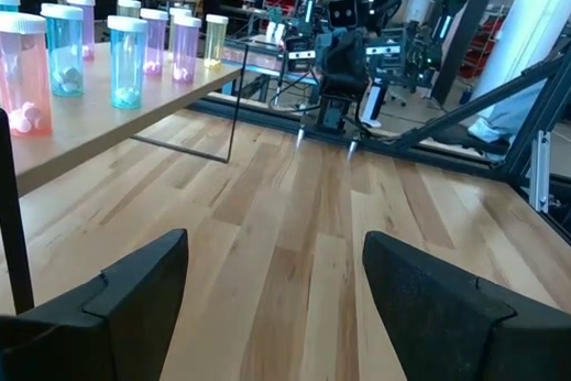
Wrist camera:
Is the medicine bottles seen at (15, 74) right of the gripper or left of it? left
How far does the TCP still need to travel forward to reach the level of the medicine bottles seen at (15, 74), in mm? about 94mm
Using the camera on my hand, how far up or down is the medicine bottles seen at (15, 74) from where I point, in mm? up 47mm
